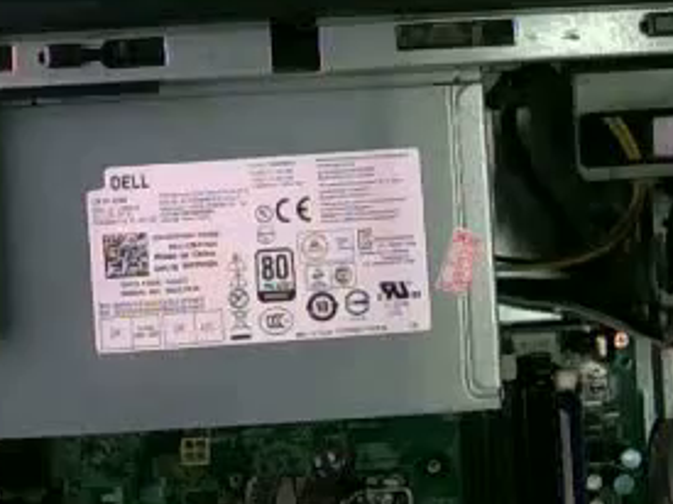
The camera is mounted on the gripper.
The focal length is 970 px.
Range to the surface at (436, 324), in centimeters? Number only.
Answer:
23
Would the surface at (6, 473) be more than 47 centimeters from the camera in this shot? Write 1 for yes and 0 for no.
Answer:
0
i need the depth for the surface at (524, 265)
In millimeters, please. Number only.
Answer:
387
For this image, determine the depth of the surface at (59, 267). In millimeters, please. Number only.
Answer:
219
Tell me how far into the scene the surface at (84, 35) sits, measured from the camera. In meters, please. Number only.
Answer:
0.21
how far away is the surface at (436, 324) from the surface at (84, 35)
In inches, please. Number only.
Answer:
4
